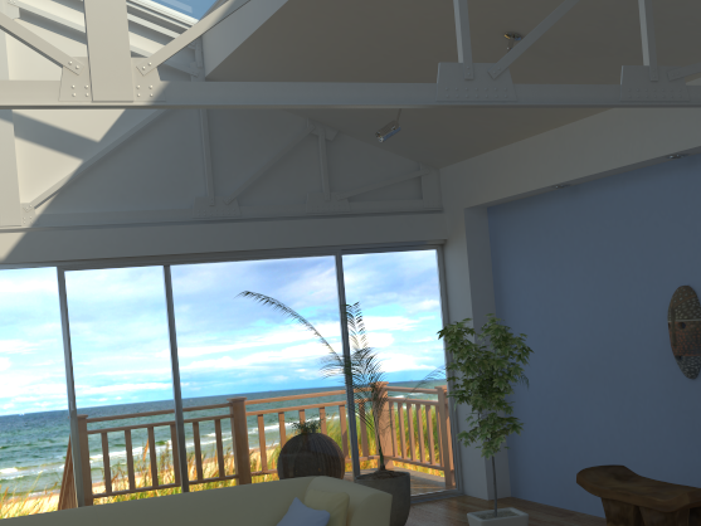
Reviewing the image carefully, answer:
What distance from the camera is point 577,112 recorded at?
6.79m

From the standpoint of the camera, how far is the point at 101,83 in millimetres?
3837

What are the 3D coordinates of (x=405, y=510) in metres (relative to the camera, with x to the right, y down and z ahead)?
(0.37, 1.66, 7.41)

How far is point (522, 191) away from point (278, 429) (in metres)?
2.46

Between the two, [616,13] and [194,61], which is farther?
[194,61]

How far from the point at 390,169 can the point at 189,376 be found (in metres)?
2.23

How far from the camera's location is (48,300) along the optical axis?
1397cm

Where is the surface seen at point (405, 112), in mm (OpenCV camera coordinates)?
(379, -1019, 7642)

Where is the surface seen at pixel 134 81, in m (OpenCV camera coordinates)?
(-0.74, -0.62, 3.89)

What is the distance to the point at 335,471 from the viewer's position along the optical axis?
27.0ft

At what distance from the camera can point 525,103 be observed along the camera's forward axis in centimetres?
446

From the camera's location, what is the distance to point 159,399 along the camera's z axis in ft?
25.6

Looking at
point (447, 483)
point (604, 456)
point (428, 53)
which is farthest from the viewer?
point (447, 483)

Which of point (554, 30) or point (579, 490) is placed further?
point (579, 490)

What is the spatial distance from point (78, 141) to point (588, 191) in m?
3.46

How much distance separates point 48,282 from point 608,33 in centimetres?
985

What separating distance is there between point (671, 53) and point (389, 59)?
5.91 feet

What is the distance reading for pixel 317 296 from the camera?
8298mm

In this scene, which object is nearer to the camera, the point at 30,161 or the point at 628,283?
the point at 628,283

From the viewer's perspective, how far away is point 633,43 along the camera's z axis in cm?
566

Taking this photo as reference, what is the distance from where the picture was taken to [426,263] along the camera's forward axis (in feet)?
28.5

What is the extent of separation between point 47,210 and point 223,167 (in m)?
1.27

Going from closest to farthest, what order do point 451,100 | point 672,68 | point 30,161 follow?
point 451,100 < point 672,68 < point 30,161
